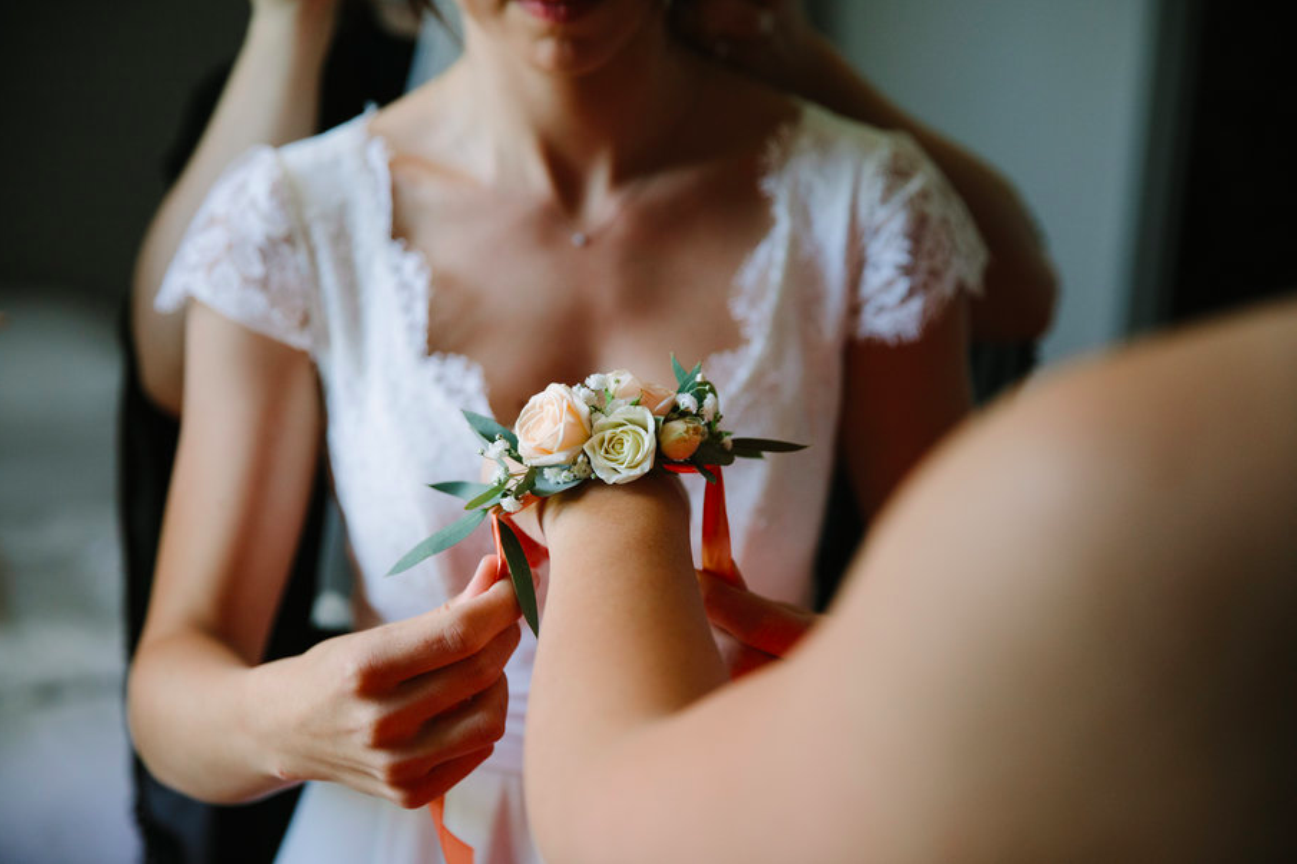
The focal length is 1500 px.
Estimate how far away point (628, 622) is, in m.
0.489
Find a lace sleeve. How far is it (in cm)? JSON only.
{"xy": [912, 245], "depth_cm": 77.4}
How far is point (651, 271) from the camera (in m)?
0.771
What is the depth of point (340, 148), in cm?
76.6
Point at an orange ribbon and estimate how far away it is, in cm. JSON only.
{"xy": [714, 526], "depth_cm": 61.3}
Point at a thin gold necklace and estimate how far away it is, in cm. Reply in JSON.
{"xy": [634, 192], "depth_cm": 79.0}
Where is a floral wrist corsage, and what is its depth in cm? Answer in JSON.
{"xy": [601, 452], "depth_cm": 56.0}
